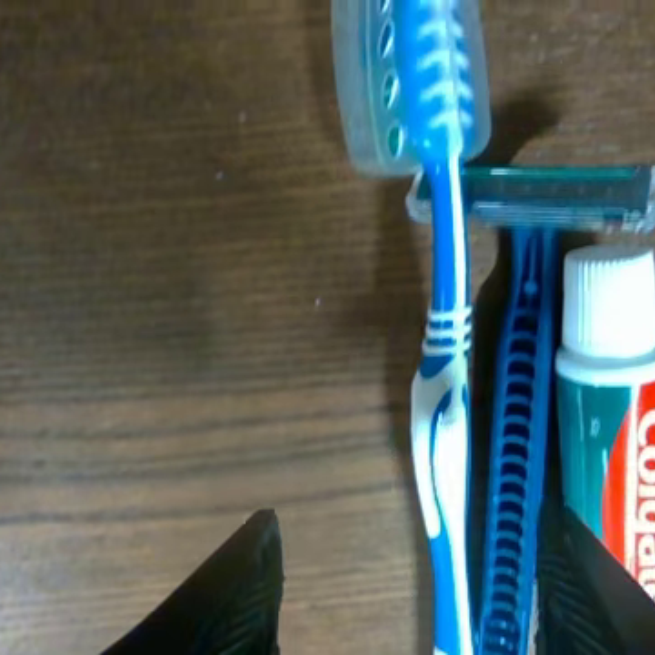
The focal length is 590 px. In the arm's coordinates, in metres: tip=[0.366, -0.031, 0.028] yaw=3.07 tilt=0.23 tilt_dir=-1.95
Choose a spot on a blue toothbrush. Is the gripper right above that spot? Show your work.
Blue toothbrush: pixel (441, 273)
Spot straight below the gripper: (373, 448)
Offset right in the image ≈ 0.011 m
Offset up in the image ≈ 0.041 m
Image right, in the arm's axes = (cos(yaw), sin(yaw)) = (cos(3.07), sin(3.07)) = (-0.997, 0.072)
Image up, in the arm's axes = (-sin(yaw), cos(yaw)) = (-0.072, -0.997)
Move = offset right · image right + offset up · image up = 0.011 · (-0.997, 0.072) + 0.041 · (-0.072, -0.997) = (-0.014, -0.040) m
Goal = tip + move = (0.366, -0.031) + (-0.014, -0.040) = (0.352, -0.071) m
Length of the move = √((-0.014)² + (-0.040)²) = 0.042 m
Lined up (within 0.02 m)? 0.042 ≥ 0.02, so no
